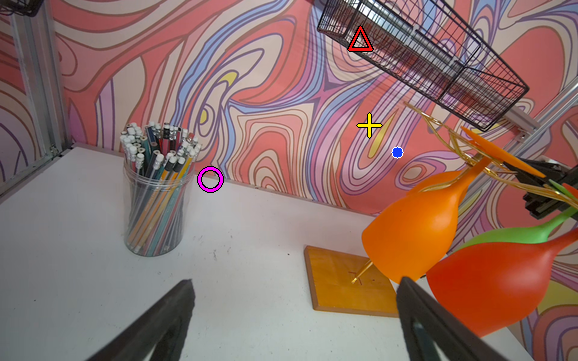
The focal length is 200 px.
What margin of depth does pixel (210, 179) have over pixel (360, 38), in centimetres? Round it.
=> 7 cm
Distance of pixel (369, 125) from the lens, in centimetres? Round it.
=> 57 cm
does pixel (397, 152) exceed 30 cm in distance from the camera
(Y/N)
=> Y
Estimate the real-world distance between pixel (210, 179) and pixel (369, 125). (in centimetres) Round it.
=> 46 cm
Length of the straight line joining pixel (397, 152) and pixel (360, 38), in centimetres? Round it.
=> 34 cm
